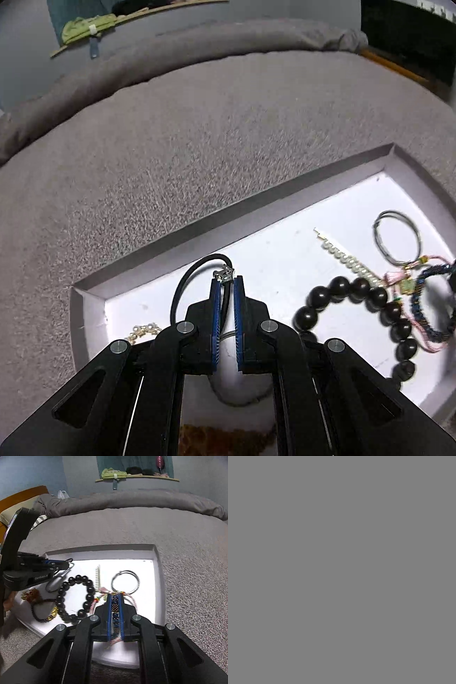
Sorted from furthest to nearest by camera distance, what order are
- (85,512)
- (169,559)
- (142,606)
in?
1. (85,512)
2. (169,559)
3. (142,606)

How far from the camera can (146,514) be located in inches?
18.30

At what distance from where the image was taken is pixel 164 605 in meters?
0.104

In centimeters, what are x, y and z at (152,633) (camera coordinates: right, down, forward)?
(2.6, 4.3, 6.1)

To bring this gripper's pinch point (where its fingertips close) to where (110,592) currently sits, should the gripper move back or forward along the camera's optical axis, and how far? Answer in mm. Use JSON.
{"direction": "forward", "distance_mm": 43}

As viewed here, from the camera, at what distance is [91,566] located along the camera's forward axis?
23.2 cm

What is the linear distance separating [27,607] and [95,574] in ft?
0.566

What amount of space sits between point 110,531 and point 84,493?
2.135m

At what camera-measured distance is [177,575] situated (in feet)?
0.580

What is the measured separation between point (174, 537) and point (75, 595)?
30.2 cm

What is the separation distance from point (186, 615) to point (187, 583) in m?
0.063

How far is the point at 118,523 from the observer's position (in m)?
0.404

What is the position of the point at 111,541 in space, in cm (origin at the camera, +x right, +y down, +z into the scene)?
(-0.6, -8.0, 30.2)

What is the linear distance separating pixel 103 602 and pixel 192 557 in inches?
8.72

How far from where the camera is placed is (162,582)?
13.2 centimetres

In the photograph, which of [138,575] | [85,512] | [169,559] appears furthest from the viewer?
[85,512]

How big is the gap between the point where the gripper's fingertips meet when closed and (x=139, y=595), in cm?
4.8

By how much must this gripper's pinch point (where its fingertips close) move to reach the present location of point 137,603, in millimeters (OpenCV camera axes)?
(32, 11, 21)

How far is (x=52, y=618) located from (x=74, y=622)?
0.150ft

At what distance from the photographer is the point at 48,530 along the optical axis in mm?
563

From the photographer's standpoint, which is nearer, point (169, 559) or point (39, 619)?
point (39, 619)

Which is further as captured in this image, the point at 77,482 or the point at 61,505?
the point at 77,482

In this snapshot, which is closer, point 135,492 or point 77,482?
point 135,492

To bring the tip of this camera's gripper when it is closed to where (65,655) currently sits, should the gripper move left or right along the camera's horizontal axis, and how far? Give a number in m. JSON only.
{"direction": "left", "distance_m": 0.034}

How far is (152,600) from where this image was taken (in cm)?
14.8

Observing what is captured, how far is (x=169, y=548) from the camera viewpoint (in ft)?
0.791

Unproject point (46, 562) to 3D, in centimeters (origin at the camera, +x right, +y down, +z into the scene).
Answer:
(-13.1, -1.5, 18.1)
